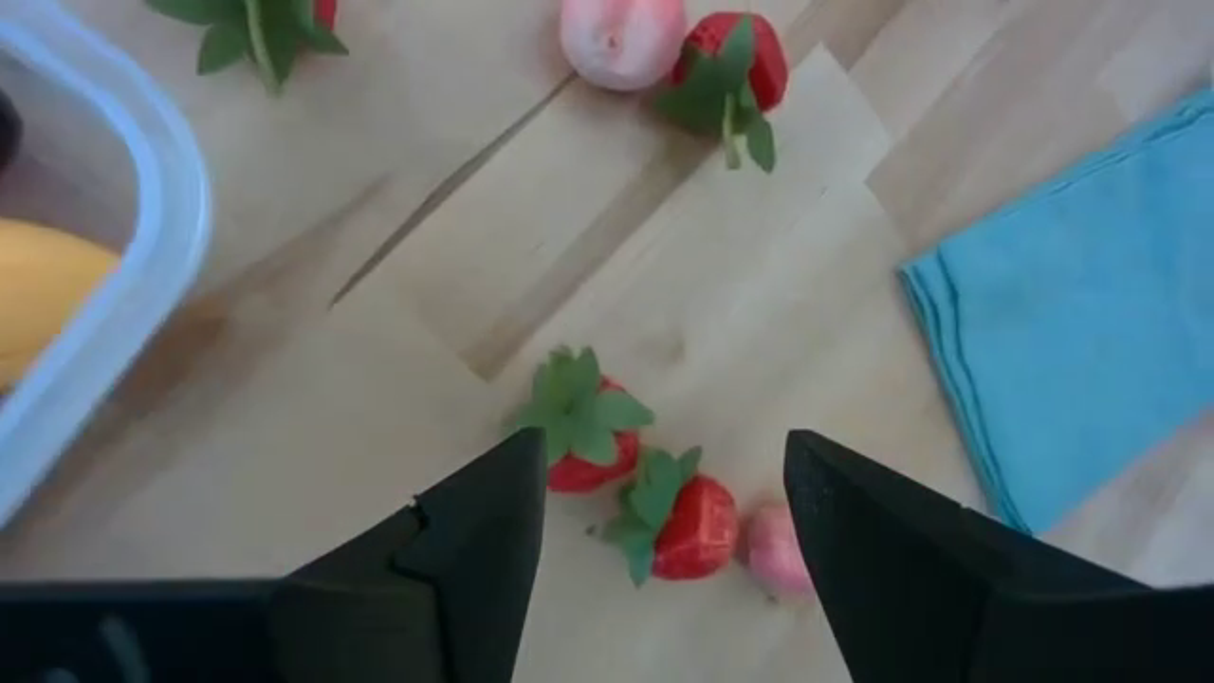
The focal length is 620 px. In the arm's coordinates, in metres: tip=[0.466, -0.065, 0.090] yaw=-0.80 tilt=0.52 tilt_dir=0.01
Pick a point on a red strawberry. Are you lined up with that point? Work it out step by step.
Red strawberry: pixel (588, 414)
Where the gripper would land: (586, 428)
Error right in the picture ≈ 0.001 m
Error up in the picture ≈ 0.003 m
Picture right, in the arm's axes = (cos(yaw), sin(yaw)) = (cos(-0.80), sin(-0.80)) = (0.697, -0.717)
Picture up, in the arm's axes = (-sin(yaw), cos(yaw)) = (0.717, 0.697)
Move = error right × picture right + error up × picture up = 0.001 × (0.697, -0.717) + 0.003 × (0.717, 0.697) = (0.003, 0.001) m
Goal = tip + move = (0.466, -0.065) + (0.003, 0.001) = (0.469, -0.064) m
Length of the move = √(0.003² + 0.001²) = 0.003 m
Lined up (within 0.02 m)? 0.003 < 0.02, so yes
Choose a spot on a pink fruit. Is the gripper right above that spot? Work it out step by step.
Pink fruit: pixel (621, 35)
Where the gripper would land: (586, 428)
Error right in the picture ≈ 0.008 m
Error up in the picture ≈ 0.099 m
Picture right, in the arm's axes = (cos(yaw), sin(yaw)) = (cos(-0.80), sin(-0.80)) = (0.697, -0.717)
Picture up, in the arm's axes = (-sin(yaw), cos(yaw)) = (0.717, 0.697)
Move = error right × picture right + error up × picture up = 0.008 × (0.697, -0.717) + 0.099 × (0.717, 0.697) = (0.077, 0.063) m
Goal = tip + move = (0.466, -0.065) + (0.077, 0.063) = (0.543, -0.002) m
Length of the move = √(0.077² + 0.063²) = 0.099 m
Lined up (within 0.02 m)? 0.099 ≥ 0.02, so no
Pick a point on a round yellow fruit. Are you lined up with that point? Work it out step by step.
Round yellow fruit: pixel (57, 266)
Where the gripper would land: (586, 428)
Error right in the picture ≈ -0.112 m
Error up in the picture ≈ 0.037 m
Picture right, in the arm's axes = (cos(yaw), sin(yaw)) = (cos(-0.80), sin(-0.80)) = (0.697, -0.717)
Picture up, in the arm's axes = (-sin(yaw), cos(yaw)) = (0.717, 0.697)
Move = error right × picture right + error up × picture up = -0.112 × (0.697, -0.717) + 0.037 × (0.717, 0.697) = (-0.052, 0.106) m
Goal = tip + move = (0.466, -0.065) + (-0.052, 0.106) = (0.414, 0.041) m
Length of the move = √((-0.052)² + 0.106²) = 0.118 m
Lined up (within 0.02 m)? 0.118 ≥ 0.02, so no
